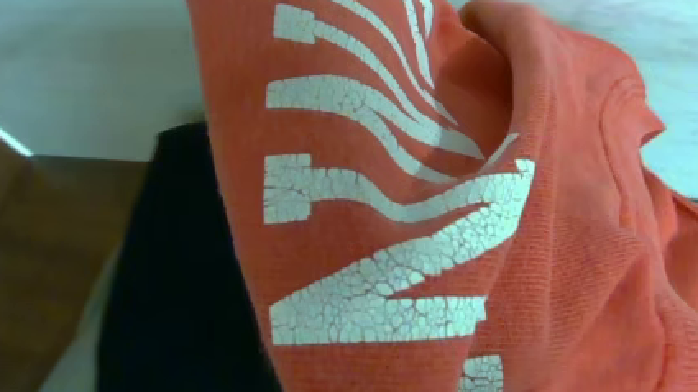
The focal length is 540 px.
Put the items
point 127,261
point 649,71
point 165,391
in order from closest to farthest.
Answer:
point 649,71
point 165,391
point 127,261

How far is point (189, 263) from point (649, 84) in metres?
0.253

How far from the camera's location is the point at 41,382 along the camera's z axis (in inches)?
13.70

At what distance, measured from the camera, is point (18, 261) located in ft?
1.336

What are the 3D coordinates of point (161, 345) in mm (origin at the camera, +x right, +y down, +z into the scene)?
(-98, 79, 288)

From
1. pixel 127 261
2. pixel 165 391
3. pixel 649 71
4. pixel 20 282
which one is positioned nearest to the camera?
pixel 649 71

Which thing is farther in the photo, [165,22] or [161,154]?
[161,154]

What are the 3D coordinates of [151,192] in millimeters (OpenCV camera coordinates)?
(-115, -2, 326)

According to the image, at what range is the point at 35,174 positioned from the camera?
1.477 feet

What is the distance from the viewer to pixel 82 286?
0.380 metres

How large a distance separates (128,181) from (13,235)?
0.310 ft

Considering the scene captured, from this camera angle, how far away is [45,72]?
356 mm

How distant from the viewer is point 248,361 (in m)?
0.274

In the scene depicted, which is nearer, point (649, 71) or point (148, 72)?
point (649, 71)

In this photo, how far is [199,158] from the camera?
0.326 m

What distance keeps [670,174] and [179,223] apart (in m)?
0.285

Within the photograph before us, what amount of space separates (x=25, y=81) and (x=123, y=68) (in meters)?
0.087

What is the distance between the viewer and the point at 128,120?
0.380 m

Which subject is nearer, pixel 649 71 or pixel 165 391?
pixel 649 71

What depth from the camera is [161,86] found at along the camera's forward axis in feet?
1.103

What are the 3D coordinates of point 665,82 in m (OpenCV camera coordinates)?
(0.148, -0.053, 0.237)

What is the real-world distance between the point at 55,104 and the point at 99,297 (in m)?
0.146

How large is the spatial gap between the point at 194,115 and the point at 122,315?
5.20 inches
